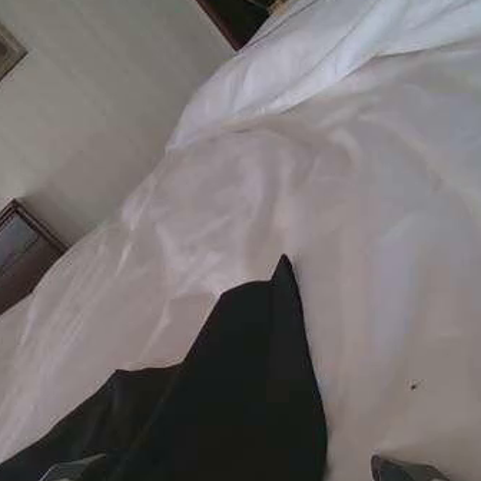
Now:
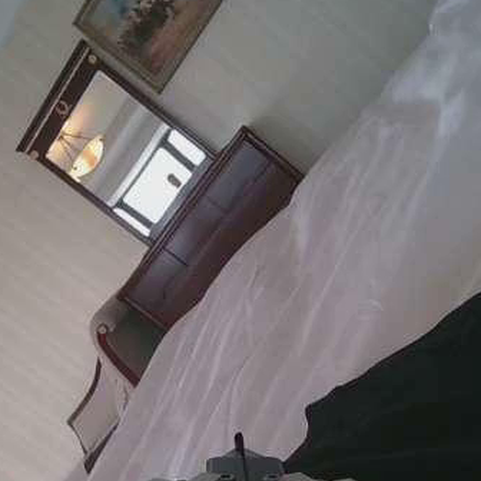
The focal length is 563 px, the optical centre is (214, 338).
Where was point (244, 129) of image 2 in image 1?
[14, 203]
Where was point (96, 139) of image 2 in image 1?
out of view
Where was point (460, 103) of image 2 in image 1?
[129, 251]
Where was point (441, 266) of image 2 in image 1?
[71, 385]
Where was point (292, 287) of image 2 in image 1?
[2, 378]
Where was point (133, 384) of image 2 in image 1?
out of view
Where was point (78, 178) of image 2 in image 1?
out of view
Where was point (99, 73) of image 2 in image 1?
out of view
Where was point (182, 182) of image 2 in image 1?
out of view
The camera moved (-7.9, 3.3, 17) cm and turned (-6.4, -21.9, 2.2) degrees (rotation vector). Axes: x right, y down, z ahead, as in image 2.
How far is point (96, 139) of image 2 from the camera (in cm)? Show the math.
In image 1: out of view, so can't triangulate
Depth by eye ≈ 332.1 cm
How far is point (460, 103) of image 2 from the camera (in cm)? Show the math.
In image 1: (129, 251)
Lens distortion: small
Corrected for the turn = (129, 251) rotated by (6.4, 21.9, -2.2) degrees = (343, 182)
Shift in x = 343 - 460 = -117 px
Pixels from centre = 343 - 214 = 129 px
Depth = (focal length * move right - pixels from centre * move ahead) / shift = (563 * (-7.9) - 129 * 17) / (-117) = (-4447.7 - 2193) / (-117) = -6640.7 / (-117) = 56.8 cm
